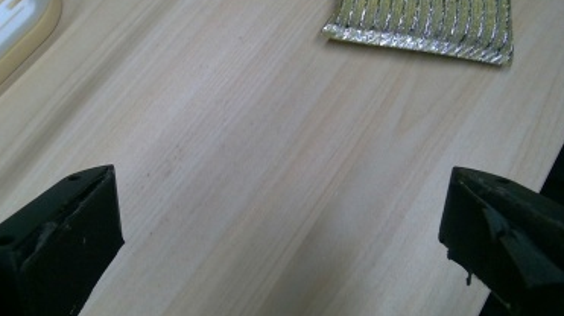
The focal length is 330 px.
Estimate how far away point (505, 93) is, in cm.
16.3
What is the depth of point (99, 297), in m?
0.144
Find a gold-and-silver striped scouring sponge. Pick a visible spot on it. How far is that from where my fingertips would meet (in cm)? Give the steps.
Where the fingertips would meet: pixel (279, 178), depth: about 11.2 cm
Gold-and-silver striped scouring sponge: pixel (440, 15), depth: about 17.4 cm
Forward = object depth - fingertip depth = 17.4 - 11.2 = 6.2 cm
Right of the fingertips: about 9.2 cm
Down from the fingertips: about -8.3 cm
Straight-line distance = sqrt(forward^2 + right^2 + down^2) = sqrt(6.2^2 + 9.2^2 + (-8.3)^2) = 13.9 cm
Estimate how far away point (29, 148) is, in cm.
17.1
